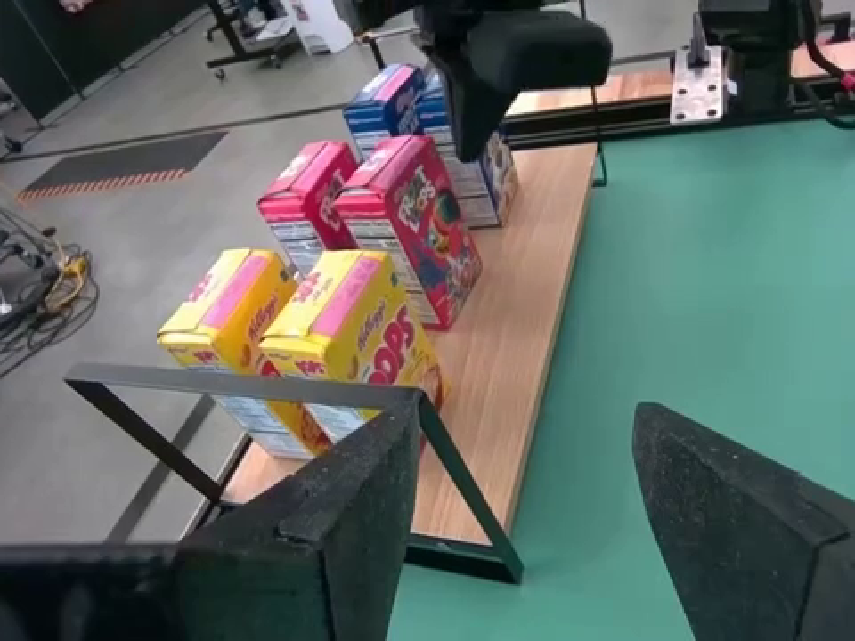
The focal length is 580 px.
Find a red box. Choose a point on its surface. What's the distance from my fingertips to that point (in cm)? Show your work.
Where the fingertips would meet: at (529, 426), depth ≈ 11.0 cm
Red box: at (396, 205), depth ≈ 36.1 cm
Ahead = object depth − fingertip depth = 36.1 − 11.0 = 25.1 cm
Right of the fingertips ≈ -6.0 cm
Down from the fingertips ≈ -9.4 cm
Straight-line distance = √(ahead² + right² + down²) = √(25.1² + (-6.0)² + (-9.4)²) = 27.5 cm
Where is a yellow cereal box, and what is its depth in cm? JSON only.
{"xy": [214, 328], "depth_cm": 29.9}
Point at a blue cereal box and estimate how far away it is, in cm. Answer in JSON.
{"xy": [382, 116], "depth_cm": 45.3}
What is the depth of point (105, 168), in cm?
347.2
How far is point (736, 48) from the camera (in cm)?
53.1
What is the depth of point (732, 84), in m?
0.56
